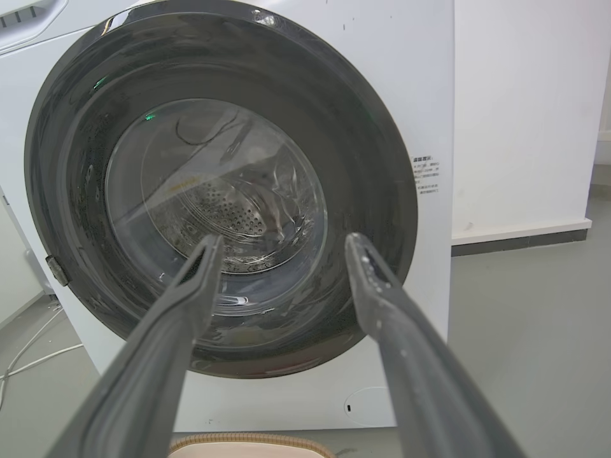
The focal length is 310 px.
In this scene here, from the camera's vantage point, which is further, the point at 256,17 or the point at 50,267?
the point at 50,267

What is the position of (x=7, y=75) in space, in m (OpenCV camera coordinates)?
(-0.349, -0.181, 0.331)

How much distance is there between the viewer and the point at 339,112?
318 mm

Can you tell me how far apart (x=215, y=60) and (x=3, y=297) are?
132.8 cm

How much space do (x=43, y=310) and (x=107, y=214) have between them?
1226mm

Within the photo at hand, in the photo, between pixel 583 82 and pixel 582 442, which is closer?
pixel 582 442

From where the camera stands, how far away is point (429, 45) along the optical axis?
29.9 cm

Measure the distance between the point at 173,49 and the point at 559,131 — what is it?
1.003m

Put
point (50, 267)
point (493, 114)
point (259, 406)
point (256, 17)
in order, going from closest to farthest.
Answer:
point (256, 17) < point (50, 267) < point (259, 406) < point (493, 114)

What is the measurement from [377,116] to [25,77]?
40.3cm

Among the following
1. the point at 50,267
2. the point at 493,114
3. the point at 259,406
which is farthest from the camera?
the point at 493,114

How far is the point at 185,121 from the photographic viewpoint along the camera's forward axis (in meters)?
0.380

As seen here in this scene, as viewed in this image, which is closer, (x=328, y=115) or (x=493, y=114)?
(x=328, y=115)

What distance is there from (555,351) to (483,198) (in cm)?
45.2

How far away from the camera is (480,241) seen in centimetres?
104.1

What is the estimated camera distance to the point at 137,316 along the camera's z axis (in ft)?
1.500

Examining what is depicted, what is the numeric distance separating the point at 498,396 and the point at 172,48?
784mm

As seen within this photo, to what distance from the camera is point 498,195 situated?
3.199 feet

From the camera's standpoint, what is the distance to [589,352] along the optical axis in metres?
0.679

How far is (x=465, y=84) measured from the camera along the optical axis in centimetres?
83.4

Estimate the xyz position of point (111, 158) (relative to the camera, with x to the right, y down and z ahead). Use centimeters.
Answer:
(-24.7, -9.0, 37.9)

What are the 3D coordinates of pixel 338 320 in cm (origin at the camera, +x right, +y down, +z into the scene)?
(4.4, 12.4, 43.4)

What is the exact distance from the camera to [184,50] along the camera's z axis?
0.312 metres
